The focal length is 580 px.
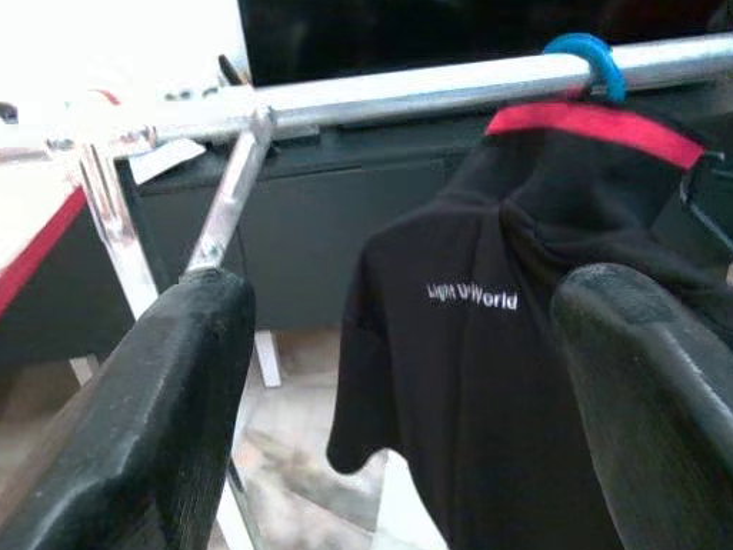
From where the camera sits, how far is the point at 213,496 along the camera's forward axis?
7.9cm

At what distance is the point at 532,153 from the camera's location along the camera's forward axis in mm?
354

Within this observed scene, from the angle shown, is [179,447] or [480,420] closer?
[179,447]

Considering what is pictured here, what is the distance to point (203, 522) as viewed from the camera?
7.5 cm

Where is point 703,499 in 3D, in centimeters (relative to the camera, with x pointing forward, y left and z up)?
(6.2, -3.6, -2.4)

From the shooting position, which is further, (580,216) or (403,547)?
(403,547)

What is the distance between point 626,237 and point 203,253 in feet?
0.81

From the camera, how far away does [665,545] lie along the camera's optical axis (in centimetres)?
7.1

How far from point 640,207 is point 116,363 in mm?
316

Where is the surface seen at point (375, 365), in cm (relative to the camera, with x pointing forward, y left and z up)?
(54.6, -0.8, -8.4)

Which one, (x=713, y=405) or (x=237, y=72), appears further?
(x=237, y=72)

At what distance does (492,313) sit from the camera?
0.40m

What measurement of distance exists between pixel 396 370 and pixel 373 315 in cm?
5.5

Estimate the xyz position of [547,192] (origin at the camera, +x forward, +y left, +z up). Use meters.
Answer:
(0.338, -0.106, 0.049)

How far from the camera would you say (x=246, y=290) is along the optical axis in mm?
96

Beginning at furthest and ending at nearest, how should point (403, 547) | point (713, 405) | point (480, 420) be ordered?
point (403, 547), point (480, 420), point (713, 405)

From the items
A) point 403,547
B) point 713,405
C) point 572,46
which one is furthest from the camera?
point 403,547

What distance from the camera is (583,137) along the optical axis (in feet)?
1.04

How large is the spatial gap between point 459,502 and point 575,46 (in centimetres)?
39.5

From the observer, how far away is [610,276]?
94mm

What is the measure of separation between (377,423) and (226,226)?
0.31 meters

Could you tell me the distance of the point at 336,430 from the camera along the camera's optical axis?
60.7 cm

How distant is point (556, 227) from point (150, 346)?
307 mm
